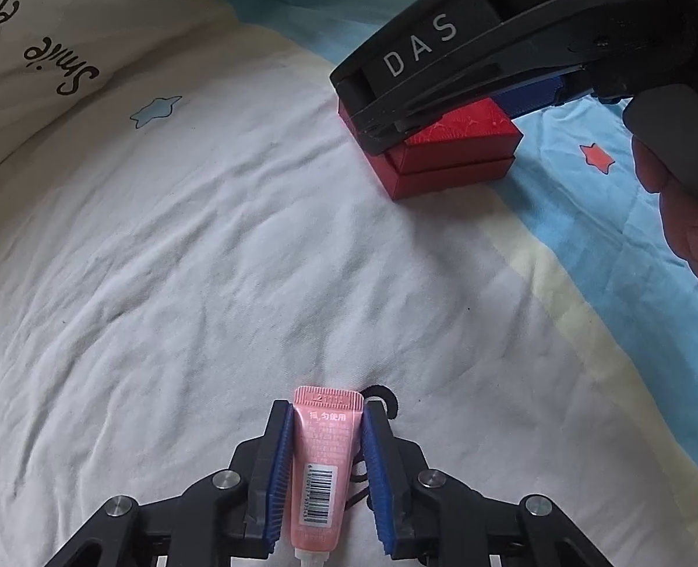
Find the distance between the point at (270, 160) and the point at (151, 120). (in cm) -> The distance is about 9.3 cm.
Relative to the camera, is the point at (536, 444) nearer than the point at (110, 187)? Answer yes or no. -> Yes.
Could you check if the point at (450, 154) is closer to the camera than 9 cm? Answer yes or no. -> No.
